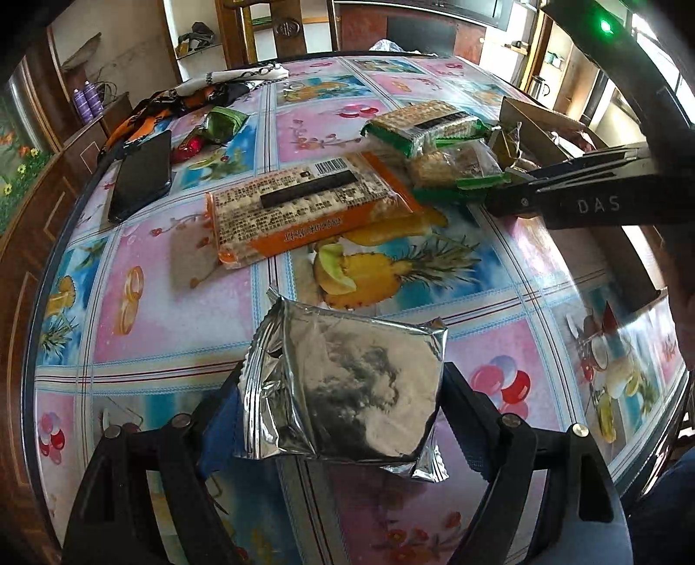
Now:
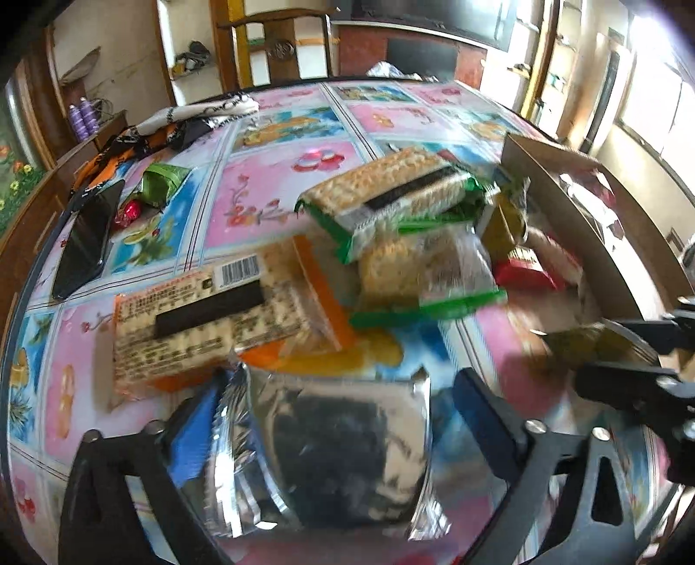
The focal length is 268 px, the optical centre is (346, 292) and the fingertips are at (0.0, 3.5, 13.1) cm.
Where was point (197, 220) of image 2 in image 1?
[266, 146]
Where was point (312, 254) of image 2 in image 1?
[378, 159]
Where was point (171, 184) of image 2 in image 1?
[236, 123]
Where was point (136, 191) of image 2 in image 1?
[201, 128]
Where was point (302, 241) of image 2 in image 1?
[368, 153]
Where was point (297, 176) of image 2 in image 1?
[344, 120]
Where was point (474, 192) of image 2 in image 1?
[481, 130]
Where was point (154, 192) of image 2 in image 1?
[217, 130]
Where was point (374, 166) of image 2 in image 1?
[412, 108]
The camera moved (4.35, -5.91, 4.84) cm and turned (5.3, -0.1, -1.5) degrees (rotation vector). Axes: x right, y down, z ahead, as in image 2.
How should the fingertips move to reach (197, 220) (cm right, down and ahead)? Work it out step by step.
In image 1: (266, 146)
Lens distortion: too large to triangulate
Depth by eye ≈ 17.6 cm
Right of the camera ≈ -11.3 cm
Down from the camera ≈ -5.5 cm
From the fingertips = (right, down, depth) − fingertips = (-11.3, -5.5, 17.6) − (0.0, 3.5, 13.1) = (-11.3, -9.0, 4.5) cm
Would the fingertips close on that exact spot? no
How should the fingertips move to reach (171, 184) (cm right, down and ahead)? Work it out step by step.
In image 1: (236, 123)
Lens distortion: too large to triangulate
Depth by eye ≈ 17.8 cm
Right of the camera ≈ -14.8 cm
Down from the camera ≈ -9.1 cm
From the fingertips = (right, down, depth) − fingertips = (-14.8, -9.1, 17.8) − (0.0, 3.5, 13.1) = (-14.8, -12.6, 4.7) cm
Would the fingertips close on that exact spot? no
